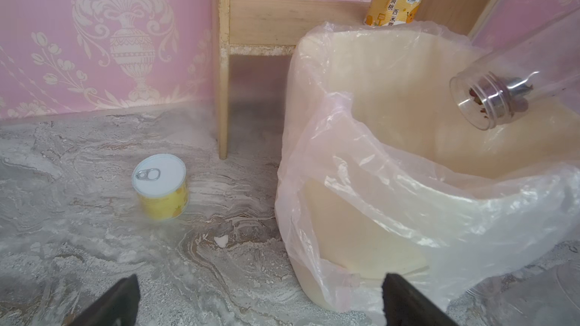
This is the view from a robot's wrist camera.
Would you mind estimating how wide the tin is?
Approximately 7.0 centimeters.
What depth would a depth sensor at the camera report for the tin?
Approximately 35.7 centimeters.
